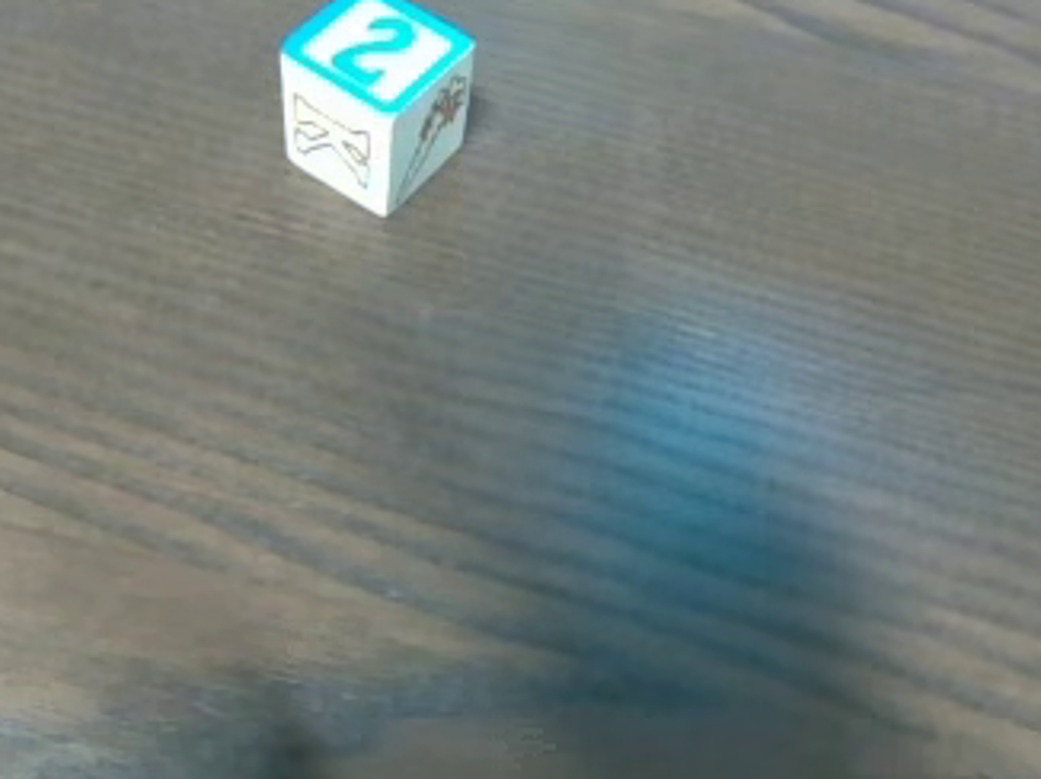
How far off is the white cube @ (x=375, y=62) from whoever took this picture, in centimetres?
20.6 centimetres.
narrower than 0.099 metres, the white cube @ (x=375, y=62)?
Yes.
